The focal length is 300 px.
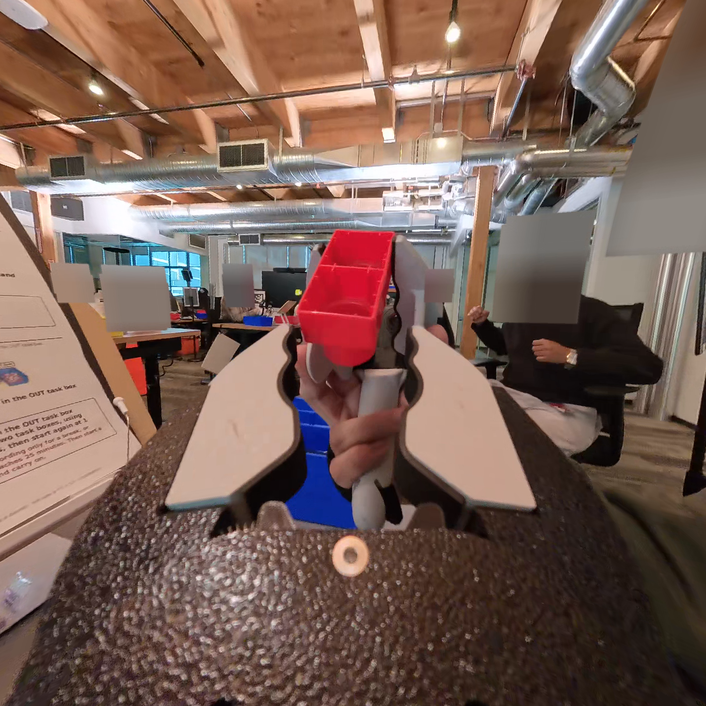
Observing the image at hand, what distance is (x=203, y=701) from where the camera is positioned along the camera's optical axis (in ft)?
0.118

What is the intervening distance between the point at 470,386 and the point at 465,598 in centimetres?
5.7

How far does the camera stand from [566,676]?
1.48 inches

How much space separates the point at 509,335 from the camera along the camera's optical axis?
136.1 centimetres

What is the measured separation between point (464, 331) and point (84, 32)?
4630 millimetres

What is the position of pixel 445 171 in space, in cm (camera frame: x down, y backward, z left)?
(-210.5, -342.9, -106.6)

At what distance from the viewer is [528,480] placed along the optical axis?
6.5 cm

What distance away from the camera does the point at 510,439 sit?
74 mm

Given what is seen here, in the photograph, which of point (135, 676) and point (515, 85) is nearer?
point (135, 676)

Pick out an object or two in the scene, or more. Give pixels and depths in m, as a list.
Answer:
- board (42, 412): 0.273 m
- blue bin (317, 481): 0.364 m
- chair (612, 428): 1.099 m

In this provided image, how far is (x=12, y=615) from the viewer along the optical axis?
255mm

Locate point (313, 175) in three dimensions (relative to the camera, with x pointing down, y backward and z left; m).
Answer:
(-2.215, -3.691, 0.497)

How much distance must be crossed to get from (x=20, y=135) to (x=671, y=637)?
7.108m

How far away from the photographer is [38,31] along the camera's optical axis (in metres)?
2.801

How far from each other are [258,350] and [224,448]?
0.042 metres

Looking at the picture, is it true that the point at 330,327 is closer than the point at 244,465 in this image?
No

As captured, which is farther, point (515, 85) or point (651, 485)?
point (515, 85)

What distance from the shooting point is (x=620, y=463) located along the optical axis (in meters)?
2.063
